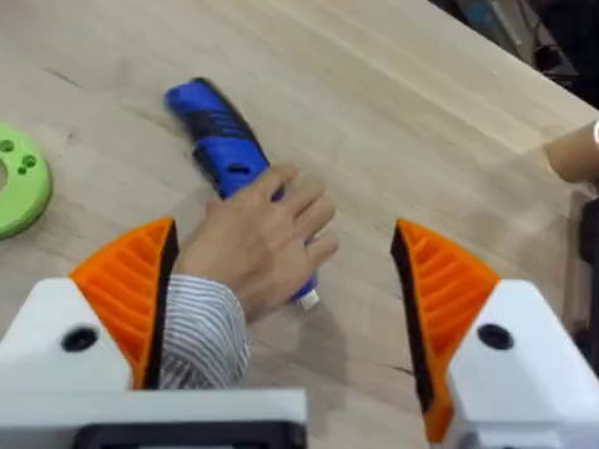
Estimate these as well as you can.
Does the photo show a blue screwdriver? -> Yep.
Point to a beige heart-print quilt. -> There isn't a beige heart-print quilt in this view.
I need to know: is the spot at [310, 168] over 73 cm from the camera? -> Nope.
